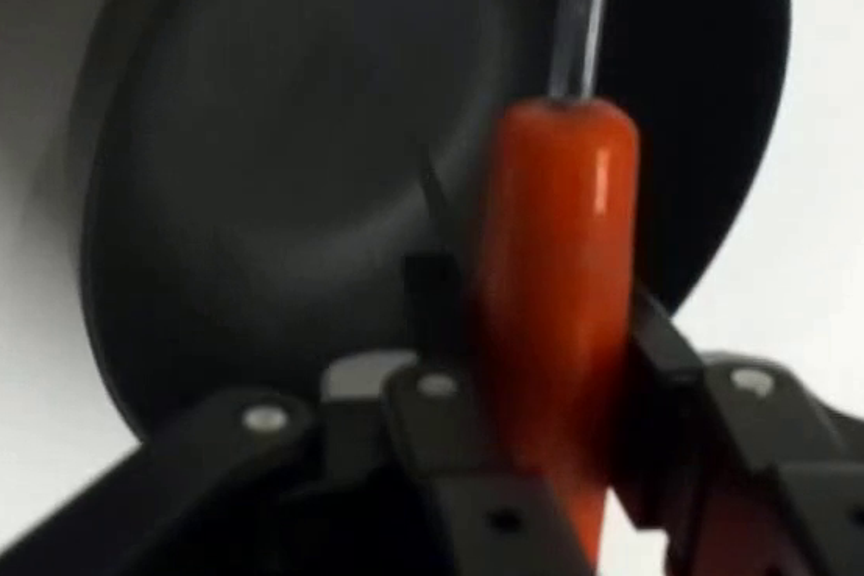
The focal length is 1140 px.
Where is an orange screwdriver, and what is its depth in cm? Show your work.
Location: (554, 277)
Endpoints: (483, 234), (633, 248)
Apparent size = sqrt((633 - 483)**2 + (248 - 234)**2) = 151 px
True size ~ 1.8 cm
Depth = focal length * true size / apparent size = 1140 * 1.8 / 151 = 13.6 cm
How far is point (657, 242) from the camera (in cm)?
31.3
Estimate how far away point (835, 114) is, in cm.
41.3
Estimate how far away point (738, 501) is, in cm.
11.1
